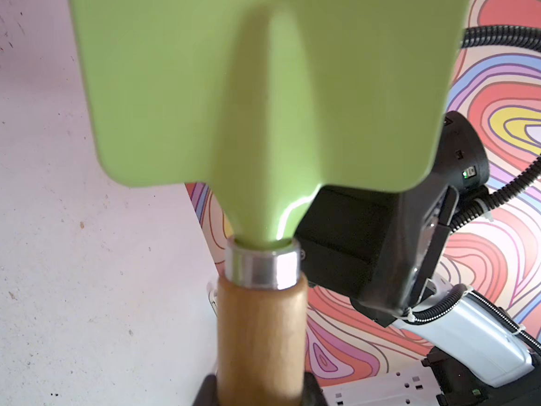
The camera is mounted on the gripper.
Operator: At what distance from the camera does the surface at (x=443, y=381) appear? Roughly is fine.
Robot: Roughly 399 mm from the viewpoint.
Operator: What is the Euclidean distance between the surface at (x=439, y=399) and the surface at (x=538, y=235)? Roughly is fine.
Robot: About 444 mm apart.
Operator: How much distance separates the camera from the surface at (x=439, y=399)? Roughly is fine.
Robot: Close to 389 mm.
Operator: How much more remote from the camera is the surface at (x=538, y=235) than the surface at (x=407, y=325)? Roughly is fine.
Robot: 338 mm, approximately.
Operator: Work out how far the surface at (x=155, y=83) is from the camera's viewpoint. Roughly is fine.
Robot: Around 57 mm.
